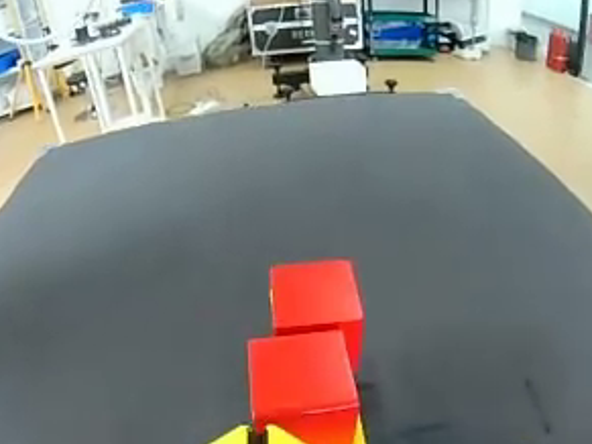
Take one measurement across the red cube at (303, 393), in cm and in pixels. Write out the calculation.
True size ≈ 3.0 cm
Endpoints: (252, 397), (355, 389)
Apparent size = √((355 − 252)² + (397 − 389)²) = 103 px
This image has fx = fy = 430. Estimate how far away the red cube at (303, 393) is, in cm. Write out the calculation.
Distance = focal length × true size ÷ apparent size = 430 × 3.0 ÷ 103 = 12.5 cm
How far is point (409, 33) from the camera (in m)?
3.421
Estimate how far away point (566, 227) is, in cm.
34.1
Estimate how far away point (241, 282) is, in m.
0.333
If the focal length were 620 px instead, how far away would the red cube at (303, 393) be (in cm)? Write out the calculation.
Distance = focal length × true size ÷ apparent size = 620 × 3.0 ÷ 103 = 18.1 cm
